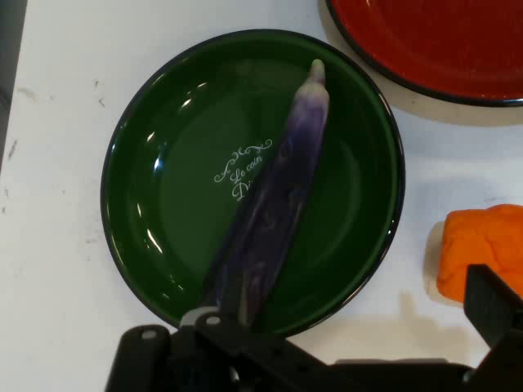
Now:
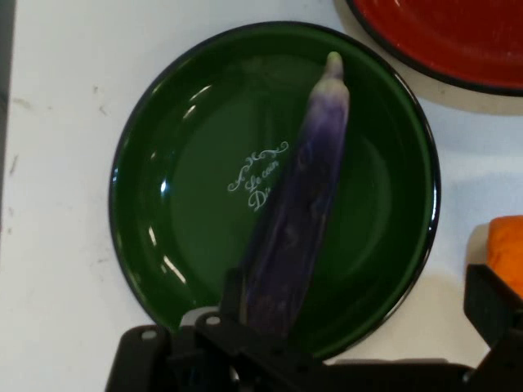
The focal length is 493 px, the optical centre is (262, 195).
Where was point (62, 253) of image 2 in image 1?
[53, 233]
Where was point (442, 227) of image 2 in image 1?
[404, 219]
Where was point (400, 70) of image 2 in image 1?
[375, 79]
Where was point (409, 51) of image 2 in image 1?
[384, 62]
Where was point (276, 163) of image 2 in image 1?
[260, 158]
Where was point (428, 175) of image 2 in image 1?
[394, 173]
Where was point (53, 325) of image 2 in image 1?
[39, 300]
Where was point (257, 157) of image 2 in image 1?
[242, 152]
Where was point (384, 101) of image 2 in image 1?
[360, 105]
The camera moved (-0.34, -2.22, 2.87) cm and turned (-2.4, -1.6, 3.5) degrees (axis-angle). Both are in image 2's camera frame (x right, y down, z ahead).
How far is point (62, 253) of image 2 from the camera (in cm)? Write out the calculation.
Match in image 1: (53, 233)
Lens distortion: small
Without the rotation = (53, 233) rotated by (2.4, 1.6, -3.5) degrees = (72, 224)
Shift in y = 224 - 253 = -29 px
Pixels from centre = 224 - 195 = 29 px
Depth = (focal length * move down - pixels from centre * move ahead) / shift = (493 * (-2.22) - 29 * 2.87) / (-29) = (-1094.46 - 83.23) / (-29) = -1177.69 / (-29) = 40.6 cm
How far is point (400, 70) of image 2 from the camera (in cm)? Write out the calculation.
Match in image 1: (375, 79)
Lens distortion: small
Without the rotation = (375, 79) rotated by (2.4, 1.6, -3.5) degrees = (383, 49)
Shift in y = 49 - 70 = -21 px
Pixels from centre = 49 - 195 = -146 px
Depth = (focal length * move down - pixels from centre * move ahead) / shift = (493 * (-2.22) - (-146) * 2.87) / (-21) = (-1094.46 - (-419.02)) / (-21) = -675.44 / (-21) = 32.2 cm
